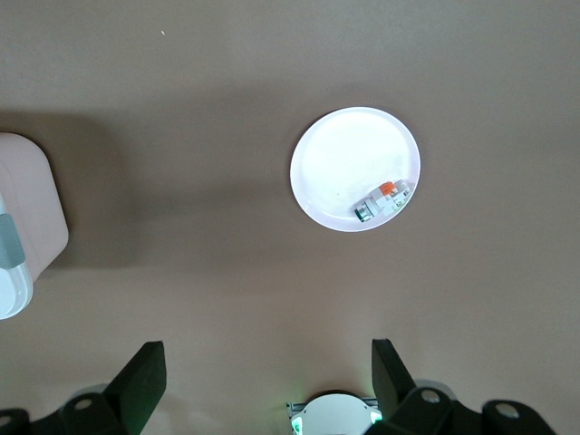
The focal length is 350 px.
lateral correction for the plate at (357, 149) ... Right by 107 mm
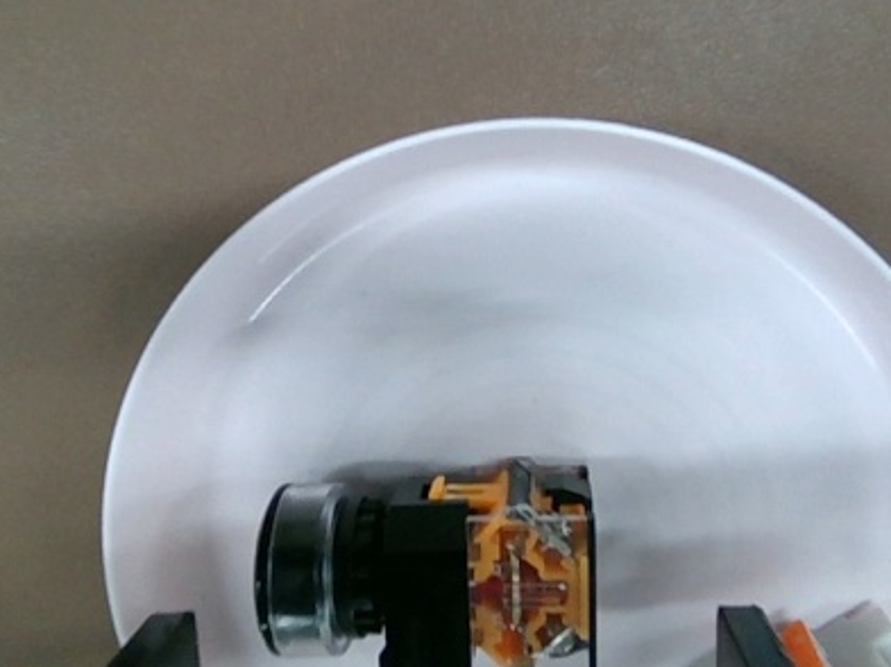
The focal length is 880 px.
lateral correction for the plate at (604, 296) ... Right by 30 mm
